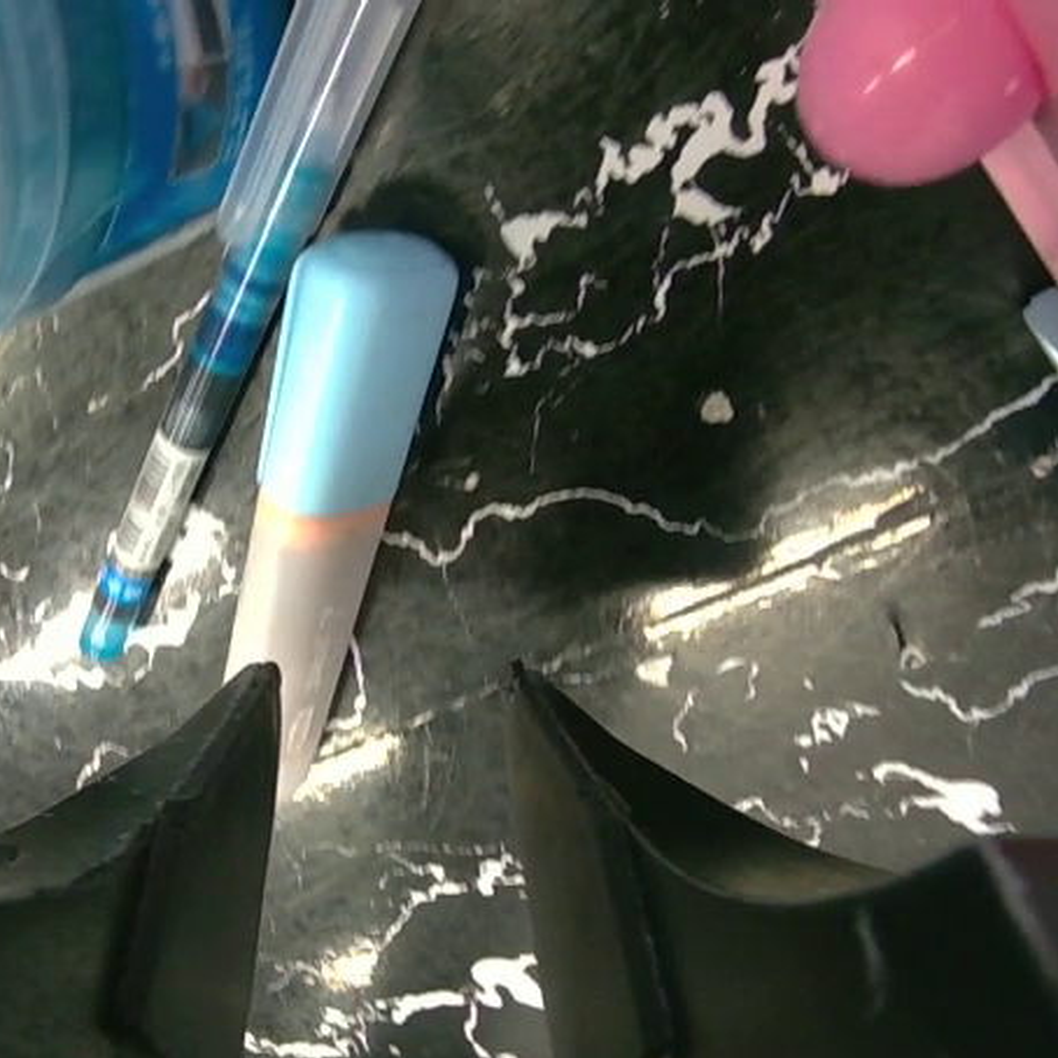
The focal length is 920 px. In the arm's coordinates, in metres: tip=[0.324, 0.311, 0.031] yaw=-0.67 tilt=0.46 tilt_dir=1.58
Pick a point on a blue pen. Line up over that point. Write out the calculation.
Blue pen: at (339, 47)
Where the gripper would land: (425, 616)
Offset right in the image ~ -0.009 m
Offset up in the image ~ 0.091 m
Image right, in the arm's axes = (cos(yaw), sin(yaw)) = (cos(-0.67), sin(-0.67)) = (0.784, -0.621)
Image up, in the arm's axes = (-sin(yaw), cos(yaw)) = (0.621, 0.784)
Move = offset right * image right + offset up * image up = -0.009 * (0.784, -0.621) + 0.091 * (0.621, 0.784) = (0.049, 0.077) m
New position = tip + move = (0.324, 0.311) + (0.049, 0.077) = (0.373, 0.388) m
Distance to move = sqrt(0.049**2 + 0.077**2) = 0.091 m
Already lined up (within 0.02 m)? 0.091 >= 0.02, so no
